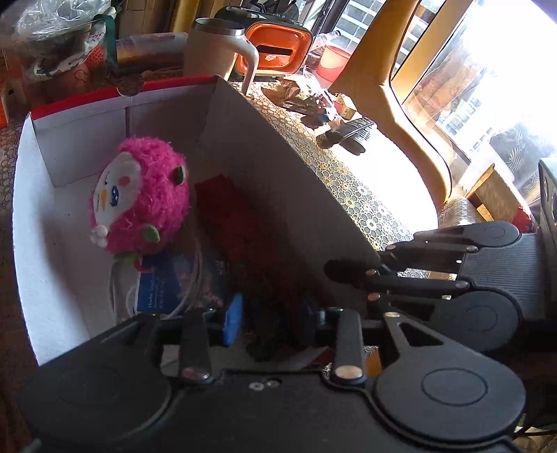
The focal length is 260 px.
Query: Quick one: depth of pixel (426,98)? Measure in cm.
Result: 174.7 cm.
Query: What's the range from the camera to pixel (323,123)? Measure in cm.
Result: 45.9 cm.
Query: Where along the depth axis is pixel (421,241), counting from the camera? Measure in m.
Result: 0.164 m.
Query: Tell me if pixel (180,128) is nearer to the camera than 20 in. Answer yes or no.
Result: Yes.
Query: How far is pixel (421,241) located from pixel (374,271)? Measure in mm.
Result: 48 mm.
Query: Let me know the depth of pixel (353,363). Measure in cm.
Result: 6.3 cm.
